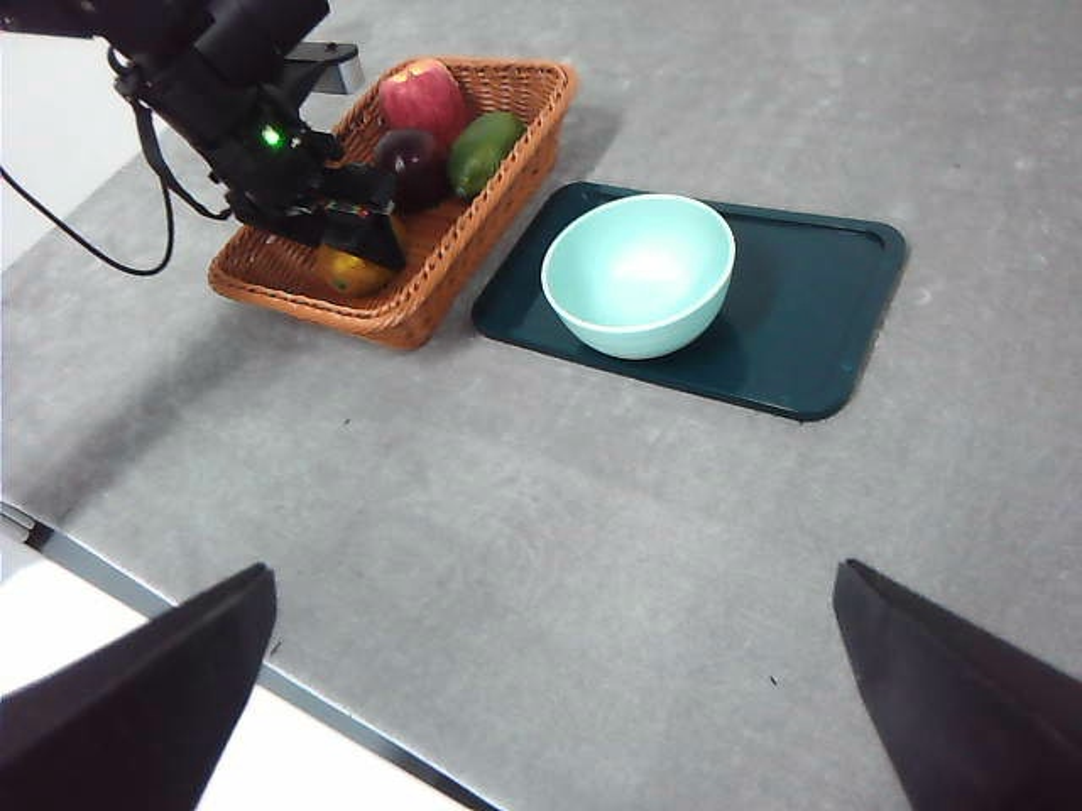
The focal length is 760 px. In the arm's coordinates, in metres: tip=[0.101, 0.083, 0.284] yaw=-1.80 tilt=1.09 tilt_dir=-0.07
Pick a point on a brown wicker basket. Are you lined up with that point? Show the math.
Brown wicker basket: at (443, 254)
Going straight down, the gripper lands: below the picture
Error right in the picture ≈ -0.135 m
Error up in the picture ≈ 0.353 m
Picture right, in the arm's axes = (cos(yaw), sin(yaw)) = (cos(-1.80), sin(-1.80)) = (-0.227, -0.974)
Picture up, in the arm's axes = (-sin(yaw), cos(yaw)) = (0.974, -0.227)
Move = error right * picture right + error up * picture up = -0.135 * (-0.227, -0.974) + 0.353 * (0.974, -0.227) = (0.374, 0.051) m
Goal = tip + move = (0.101, 0.083) + (0.374, 0.051) = (0.475, 0.134) m
Distance to move = sqrt(0.374^2 + 0.051^2) = 0.377 m
Lined up (within 0.02 m)? 0.377 >= 0.02, so no
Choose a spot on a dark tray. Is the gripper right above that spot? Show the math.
Dark tray: at (810, 323)
Going straight down, the gripper lands: below the picture
Error right in the picture ≈ 0.090 m
Error up in the picture ≈ 0.291 m
Picture right, in the arm's axes = (cos(yaw), sin(yaw)) = (cos(-1.80), sin(-1.80)) = (-0.227, -0.974)
Picture up, in the arm's axes = (-sin(yaw), cos(yaw)) = (0.974, -0.227)
Move = error right * picture right + error up * picture up = 0.090 * (-0.227, -0.974) + 0.291 * (0.974, -0.227) = (0.263, -0.154) m
Goal = tip + move = (0.101, 0.083) + (0.263, -0.154) = (0.364, -0.071) m
Distance to move = sqrt(0.263^2 + (-0.154)^2) = 0.305 m
Lined up (within 0.02 m)? 0.305 >= 0.02, so no
